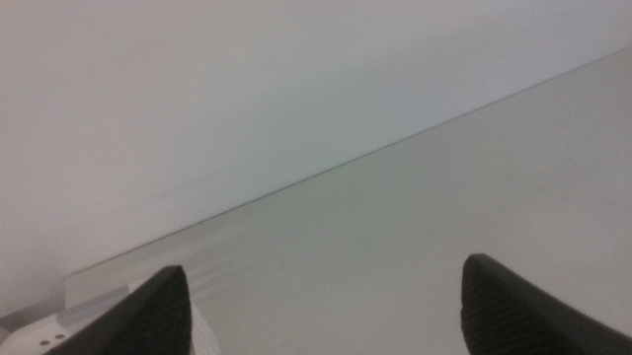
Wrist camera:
> What is the distance between the camera and the dustbin @ <44, 340>?
[a] 26 centimetres
[b] 44 centimetres
b
> The dustbin @ <44, 340>: lateral and vertical shift needed to align the TCP?
[a] 27 centimetres to the left / 23 centimetres down
[b] 27 centimetres to the right / 23 centimetres down
[c] 27 centimetres to the left / 23 centimetres up
[d] 27 centimetres to the right / 23 centimetres up
a
